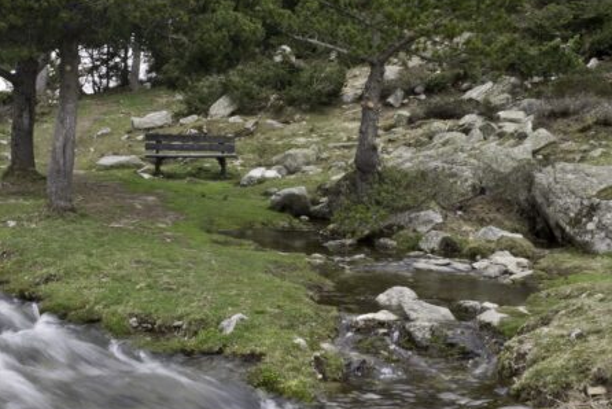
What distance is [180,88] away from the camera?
161 feet

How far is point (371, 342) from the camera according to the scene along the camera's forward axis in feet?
44.1

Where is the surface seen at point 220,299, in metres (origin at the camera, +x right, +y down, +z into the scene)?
(-1.56, 1.71, 14.51)

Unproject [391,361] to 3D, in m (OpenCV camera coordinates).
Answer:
(1.31, 2.45, 12.86)

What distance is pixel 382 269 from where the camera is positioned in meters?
18.3

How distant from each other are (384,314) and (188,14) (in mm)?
11929

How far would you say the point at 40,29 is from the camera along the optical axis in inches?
843

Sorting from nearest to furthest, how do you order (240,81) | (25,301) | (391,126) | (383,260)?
(25,301)
(383,260)
(391,126)
(240,81)

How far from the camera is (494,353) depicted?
516 inches

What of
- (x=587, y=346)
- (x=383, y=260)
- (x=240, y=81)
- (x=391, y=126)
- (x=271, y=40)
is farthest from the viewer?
(x=271, y=40)

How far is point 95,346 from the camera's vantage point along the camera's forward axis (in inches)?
514

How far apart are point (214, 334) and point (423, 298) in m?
4.53

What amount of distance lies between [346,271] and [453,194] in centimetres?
604

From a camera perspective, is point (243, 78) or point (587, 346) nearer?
point (587, 346)

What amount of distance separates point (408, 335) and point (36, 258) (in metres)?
8.19

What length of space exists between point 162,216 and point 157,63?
31831 millimetres

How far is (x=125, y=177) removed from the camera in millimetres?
29411

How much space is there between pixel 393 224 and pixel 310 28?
256 inches

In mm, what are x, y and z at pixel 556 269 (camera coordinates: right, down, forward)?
(5204, 1375, 17757)

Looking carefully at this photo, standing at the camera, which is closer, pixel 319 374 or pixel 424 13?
pixel 319 374

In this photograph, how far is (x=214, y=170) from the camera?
31187 millimetres

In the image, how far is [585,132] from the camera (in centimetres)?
2830
